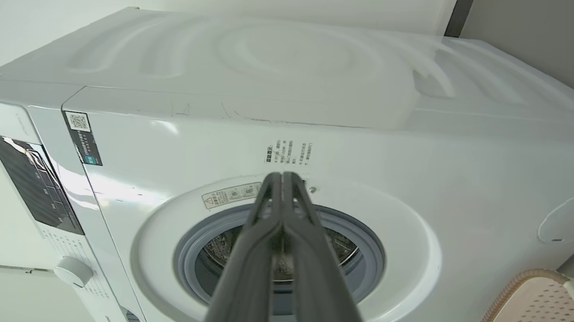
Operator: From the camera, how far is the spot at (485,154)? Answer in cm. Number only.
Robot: 32.3
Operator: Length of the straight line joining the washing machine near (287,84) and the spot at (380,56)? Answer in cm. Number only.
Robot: 24.2
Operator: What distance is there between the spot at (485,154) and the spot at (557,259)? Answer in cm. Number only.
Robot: 29.3
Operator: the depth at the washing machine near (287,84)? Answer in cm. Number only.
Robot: 36.8
